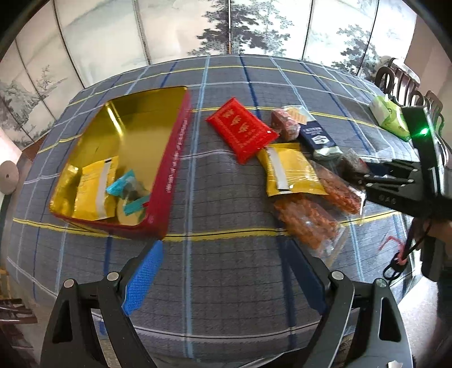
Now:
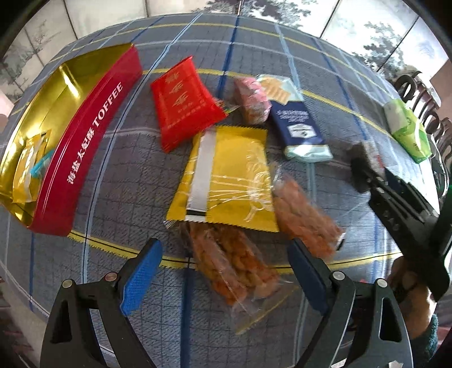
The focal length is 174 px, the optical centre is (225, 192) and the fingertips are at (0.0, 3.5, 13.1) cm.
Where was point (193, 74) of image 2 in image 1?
[244, 110]
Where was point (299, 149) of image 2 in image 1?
[322, 151]
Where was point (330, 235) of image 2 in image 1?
[356, 197]
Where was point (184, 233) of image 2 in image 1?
[275, 208]
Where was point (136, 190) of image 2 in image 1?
[231, 189]
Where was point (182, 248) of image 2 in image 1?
[274, 221]
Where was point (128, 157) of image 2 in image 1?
[216, 169]
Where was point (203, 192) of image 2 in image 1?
[283, 178]
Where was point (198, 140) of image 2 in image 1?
[265, 153]
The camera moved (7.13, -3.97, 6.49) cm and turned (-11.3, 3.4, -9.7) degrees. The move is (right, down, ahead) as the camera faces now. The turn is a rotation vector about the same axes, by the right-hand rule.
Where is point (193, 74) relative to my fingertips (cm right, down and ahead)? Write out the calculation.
Match in image 1: (244, 110)
Lens distortion: too large to triangulate
Estimated depth ≈ 14.2 cm
Right of the camera ≈ -3.2 cm
Down from the camera ≈ -11.8 cm
Offset = (right, down, depth) − fingertips = (-3.2, -11.8, 14.2) − (0.0, 3.5, 13.1) = (-3.2, -15.3, 1.1) cm
Would closing now pinch that exact spot? no
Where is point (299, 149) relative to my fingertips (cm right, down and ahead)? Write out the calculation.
Match in image 1: (322, 151)
Lens distortion: too large to triangulate
Estimated depth ≈ 14.7 cm
Right of the camera ≈ 6.9 cm
Down from the camera ≈ -4.0 cm
Offset = (right, down, depth) − fingertips = (6.9, -4.0, 14.7) − (0.0, 3.5, 13.1) = (6.9, -7.5, 1.6) cm
Would closing now pinch that exact spot? no
